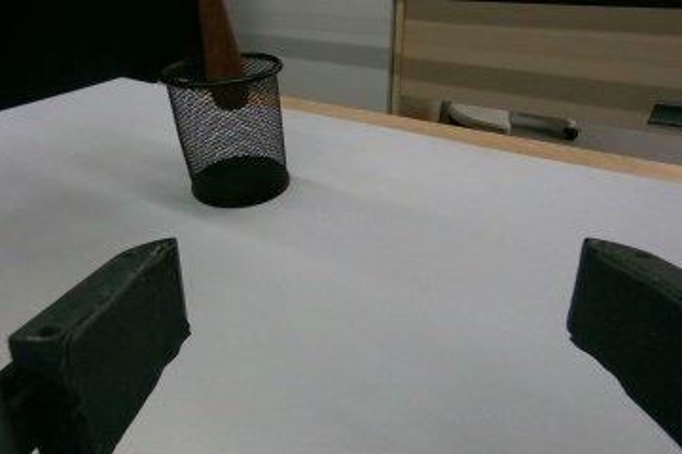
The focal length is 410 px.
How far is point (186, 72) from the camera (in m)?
0.315
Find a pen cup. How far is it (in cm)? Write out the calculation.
Position in the image: (228, 131)
Opposite edges: (222, 82), (235, 206)
Size in the image = √((235 - 222)² + (206 - 82)²) = 125 px
Actual size ≈ 9.2 cm
Distance from the camera = focal length · actual size / size in the image = 410 · 9.2 / 125 = 30.2 cm
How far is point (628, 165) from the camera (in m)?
0.412
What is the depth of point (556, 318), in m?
0.222
